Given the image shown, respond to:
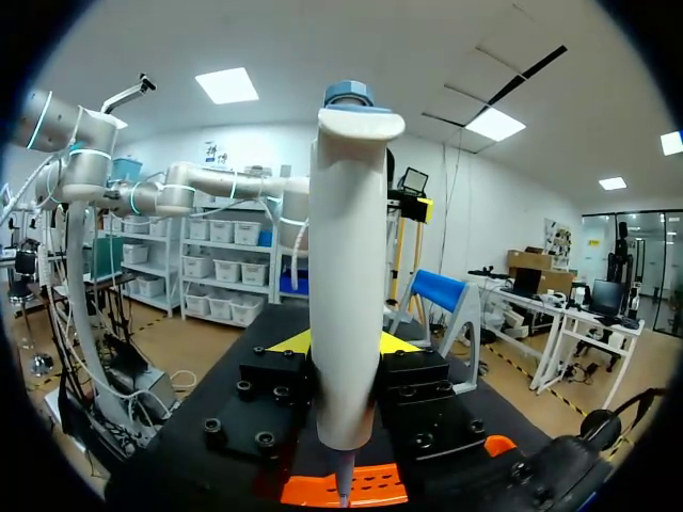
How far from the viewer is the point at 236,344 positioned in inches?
22.89

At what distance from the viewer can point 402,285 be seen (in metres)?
2.756

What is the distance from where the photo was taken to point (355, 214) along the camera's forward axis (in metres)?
0.062

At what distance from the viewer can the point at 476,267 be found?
2.897m

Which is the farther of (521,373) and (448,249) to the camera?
(448,249)

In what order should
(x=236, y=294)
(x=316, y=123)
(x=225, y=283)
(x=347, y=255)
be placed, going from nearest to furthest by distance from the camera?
(x=347, y=255)
(x=225, y=283)
(x=236, y=294)
(x=316, y=123)

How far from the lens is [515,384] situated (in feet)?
4.220

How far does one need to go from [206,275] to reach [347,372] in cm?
272.6

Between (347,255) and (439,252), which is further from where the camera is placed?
(439,252)

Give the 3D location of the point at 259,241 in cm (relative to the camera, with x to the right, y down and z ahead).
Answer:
(-88.8, -8.6, 220.2)

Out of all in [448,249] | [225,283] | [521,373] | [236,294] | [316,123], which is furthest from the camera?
[448,249]

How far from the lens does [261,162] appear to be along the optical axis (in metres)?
2.611

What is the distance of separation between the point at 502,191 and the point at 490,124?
4.504 feet

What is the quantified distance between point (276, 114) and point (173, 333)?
2839 millimetres

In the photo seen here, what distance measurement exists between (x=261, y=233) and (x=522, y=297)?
2.618m

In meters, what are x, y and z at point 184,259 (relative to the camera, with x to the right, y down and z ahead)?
(-1.816, 0.110, 2.051)

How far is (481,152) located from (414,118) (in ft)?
4.321

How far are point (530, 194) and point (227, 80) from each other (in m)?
4.767

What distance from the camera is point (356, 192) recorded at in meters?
0.061

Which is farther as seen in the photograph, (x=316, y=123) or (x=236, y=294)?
(x=316, y=123)

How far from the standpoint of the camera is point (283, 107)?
224.4 cm

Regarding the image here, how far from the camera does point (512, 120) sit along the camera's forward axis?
1.664 m

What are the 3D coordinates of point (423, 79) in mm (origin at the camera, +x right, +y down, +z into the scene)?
(702, -1556, 1532)
